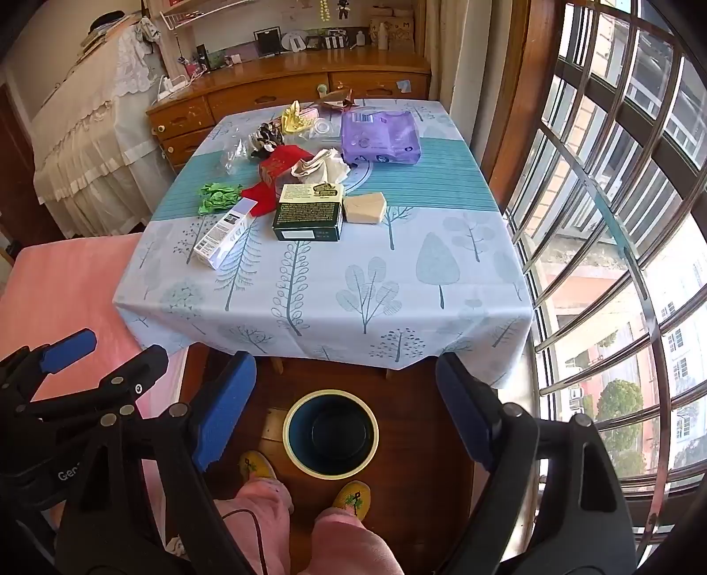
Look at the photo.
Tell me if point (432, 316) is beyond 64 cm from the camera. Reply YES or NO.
NO
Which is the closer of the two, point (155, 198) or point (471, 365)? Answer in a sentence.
For point (155, 198) versus point (471, 365), closer to the camera is point (471, 365).
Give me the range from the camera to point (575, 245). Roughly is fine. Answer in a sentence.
Point (575, 245) is at a depth of 105 cm.
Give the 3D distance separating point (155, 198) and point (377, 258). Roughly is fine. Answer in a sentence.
The vector from point (155, 198) to point (377, 258) has a length of 141 cm.
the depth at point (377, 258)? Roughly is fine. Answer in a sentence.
Point (377, 258) appears at a camera distance of 36 cm.
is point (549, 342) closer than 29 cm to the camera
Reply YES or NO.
NO
